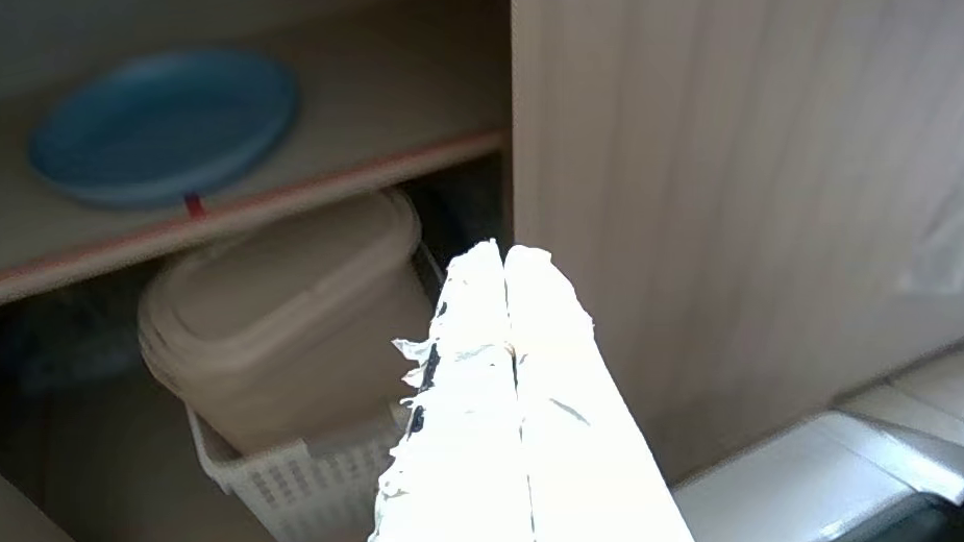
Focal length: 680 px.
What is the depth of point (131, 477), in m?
0.80
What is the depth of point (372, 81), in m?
0.55
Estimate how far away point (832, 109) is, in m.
0.43
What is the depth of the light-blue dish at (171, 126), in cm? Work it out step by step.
Physical size ≈ 19.4 cm
Endpoints: (33, 168), (297, 89)
Apparent size = √((297 - 33)² + (168 - 89)²) = 276 px
Depth = focal length × physical size / apparent size = 680 × 19.4 / 276 = 47.8 cm
